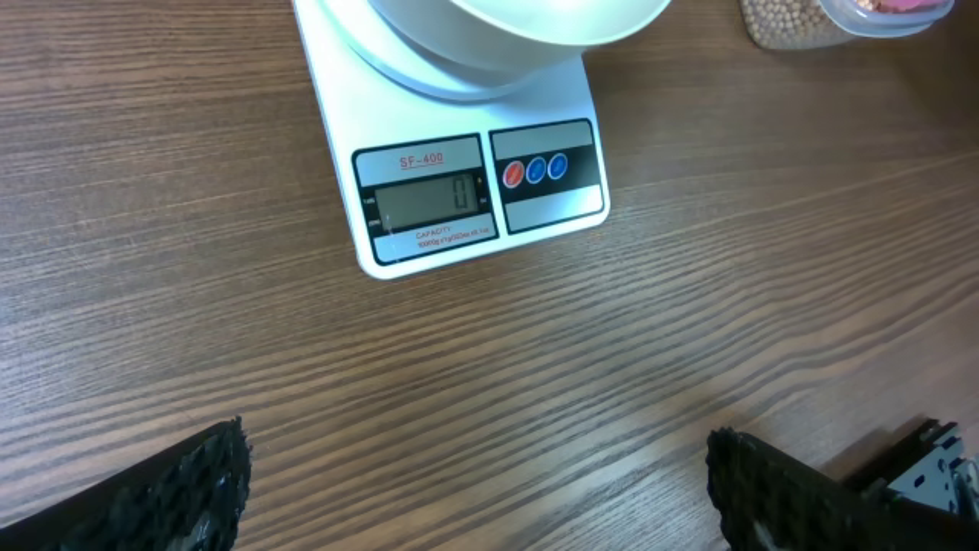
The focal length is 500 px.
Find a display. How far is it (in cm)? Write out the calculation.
Location: (416, 204)
Endpoints: (379, 211), (474, 192)
Size in pixels = √((474 - 379)² + (211 - 192)²) = 97 px
True size ≈ 4.9 cm
Distance = focal length · true size / size in pixels = 500 · 4.9 / 97 = 25.3 cm
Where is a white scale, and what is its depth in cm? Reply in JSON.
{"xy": [470, 169], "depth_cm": 25.4}
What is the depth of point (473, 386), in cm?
26.8
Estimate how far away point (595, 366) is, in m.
0.302
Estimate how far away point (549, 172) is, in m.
0.276
